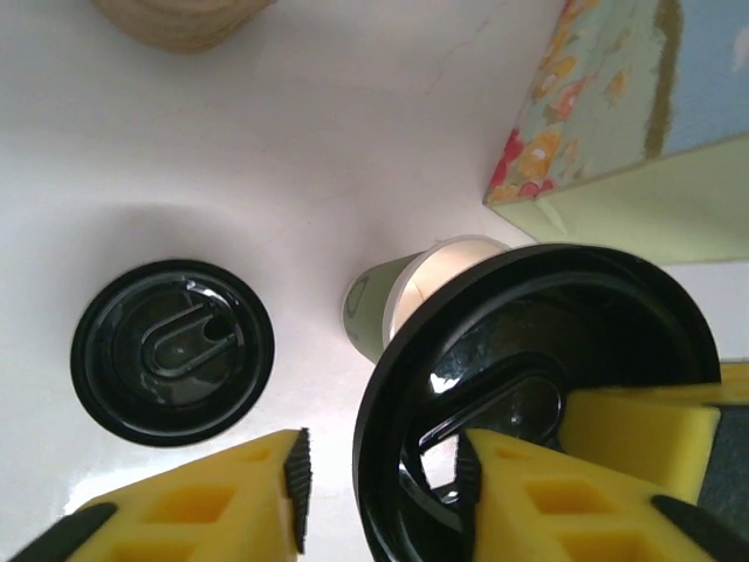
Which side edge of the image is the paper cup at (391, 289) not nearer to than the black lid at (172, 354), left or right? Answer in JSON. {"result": "left"}
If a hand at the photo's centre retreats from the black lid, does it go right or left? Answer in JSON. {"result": "right"}
